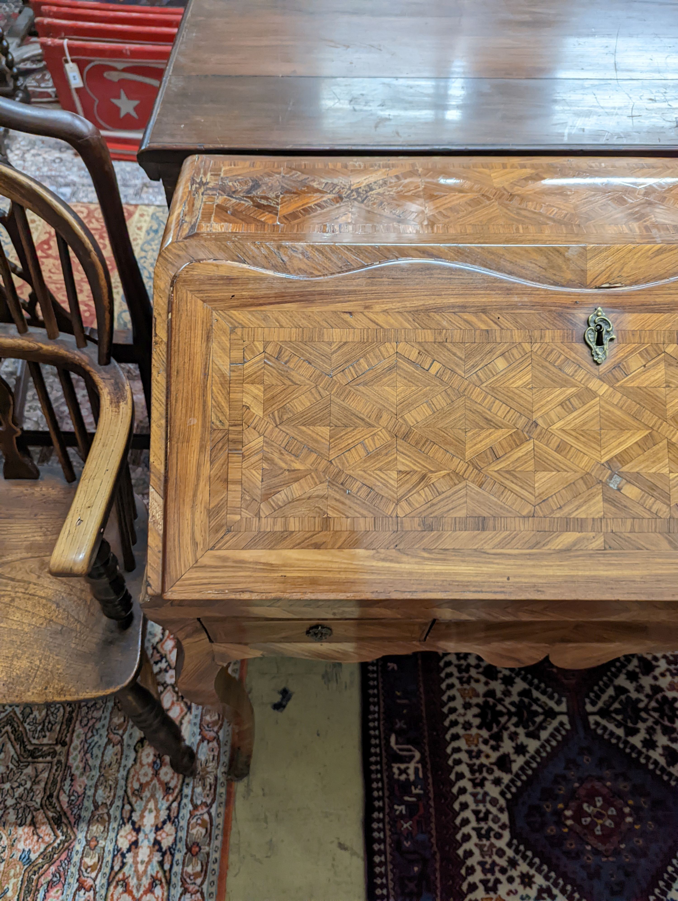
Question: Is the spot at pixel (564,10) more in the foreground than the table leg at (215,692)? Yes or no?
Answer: No.

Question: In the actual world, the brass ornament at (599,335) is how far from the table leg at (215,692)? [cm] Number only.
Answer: 69.7

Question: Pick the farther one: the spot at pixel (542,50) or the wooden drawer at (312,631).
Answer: spot at pixel (542,50)

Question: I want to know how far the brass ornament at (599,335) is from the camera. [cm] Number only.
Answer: 88.4

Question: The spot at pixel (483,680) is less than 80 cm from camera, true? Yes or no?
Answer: No.

